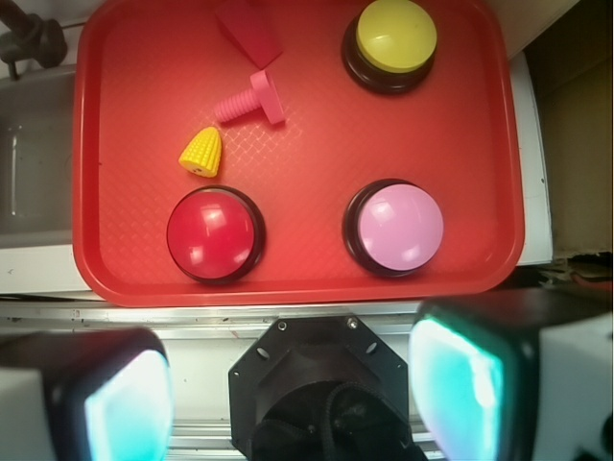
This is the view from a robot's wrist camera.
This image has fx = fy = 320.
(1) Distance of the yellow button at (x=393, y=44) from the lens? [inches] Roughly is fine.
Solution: Approx. 10 in
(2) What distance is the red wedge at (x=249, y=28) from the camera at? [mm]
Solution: Approx. 290 mm
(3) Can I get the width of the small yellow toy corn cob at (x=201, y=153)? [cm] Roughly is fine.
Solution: Approx. 3 cm
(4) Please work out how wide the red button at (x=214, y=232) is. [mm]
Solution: Approx. 81 mm
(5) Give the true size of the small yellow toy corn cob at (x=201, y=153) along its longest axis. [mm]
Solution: Approx. 42 mm
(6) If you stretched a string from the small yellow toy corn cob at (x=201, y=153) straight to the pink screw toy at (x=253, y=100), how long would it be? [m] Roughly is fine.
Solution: Approx. 0.06 m
